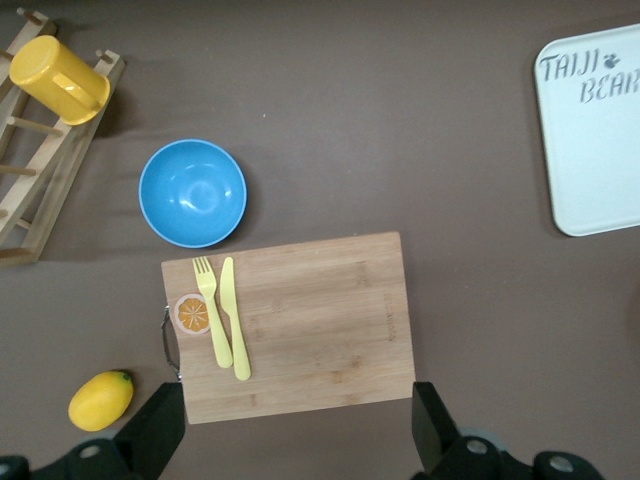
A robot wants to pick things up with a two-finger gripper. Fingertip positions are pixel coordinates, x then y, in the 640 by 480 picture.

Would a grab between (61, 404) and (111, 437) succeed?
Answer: No

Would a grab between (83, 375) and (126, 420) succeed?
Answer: Yes

